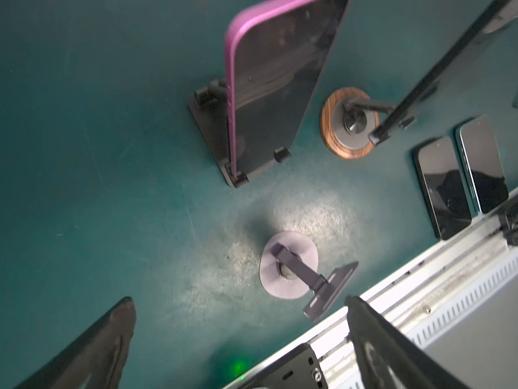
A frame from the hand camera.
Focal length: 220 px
As seen in the frame, on which horizontal side of the fingertips is the pink phone at pixel (280,37)? right
Would the gripper's fingertips need to travel more than 2.3 in in a straight line to reach the pink-backed phone at pixel (249,17)? yes
